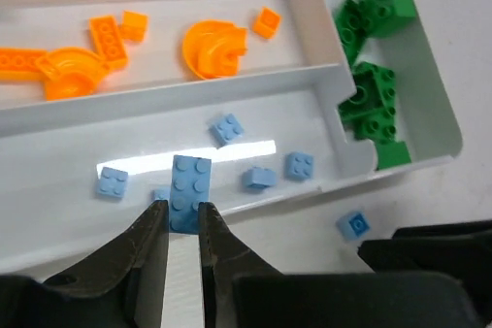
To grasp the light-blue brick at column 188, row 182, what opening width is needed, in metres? 0.015 m.
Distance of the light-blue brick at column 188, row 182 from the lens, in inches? 6.1 in.
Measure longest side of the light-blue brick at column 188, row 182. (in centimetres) 3.1 cm.
